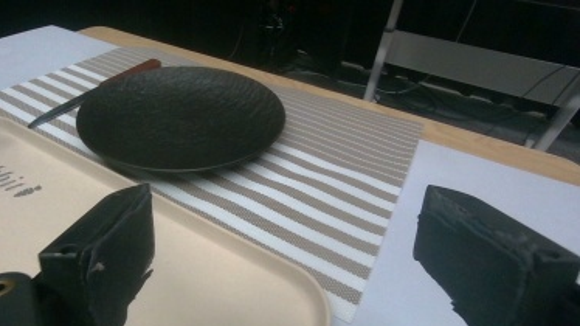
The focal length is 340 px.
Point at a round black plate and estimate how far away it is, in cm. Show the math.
Position in the image: (177, 120)
Opposite edges: (76, 119), (284, 119)
Apparent size = 284 - 76 = 208 px
True size ≈ 20.3 cm
Depth = focal length × true size / apparent size = 340 × 20.3 / 208 = 33.2 cm
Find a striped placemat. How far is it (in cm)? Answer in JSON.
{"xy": [307, 199], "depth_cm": 29.0}
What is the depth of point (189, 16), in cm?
140.2
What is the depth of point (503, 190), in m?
0.318
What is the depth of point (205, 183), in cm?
29.7
